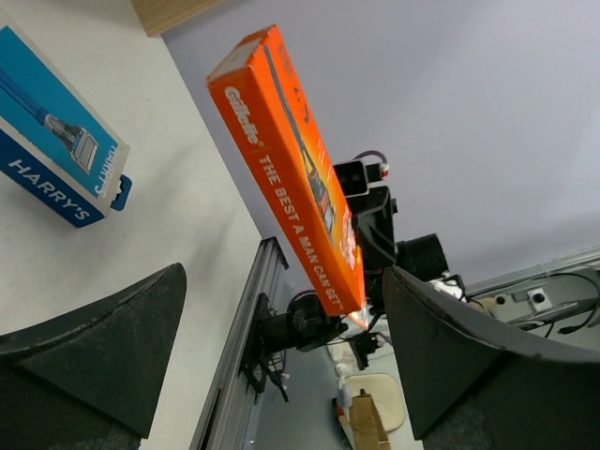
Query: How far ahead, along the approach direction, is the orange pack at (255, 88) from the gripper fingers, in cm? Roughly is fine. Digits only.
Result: 7
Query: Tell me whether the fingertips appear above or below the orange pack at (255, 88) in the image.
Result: below
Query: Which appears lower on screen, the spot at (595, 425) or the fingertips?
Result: the spot at (595, 425)
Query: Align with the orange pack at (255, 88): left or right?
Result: left
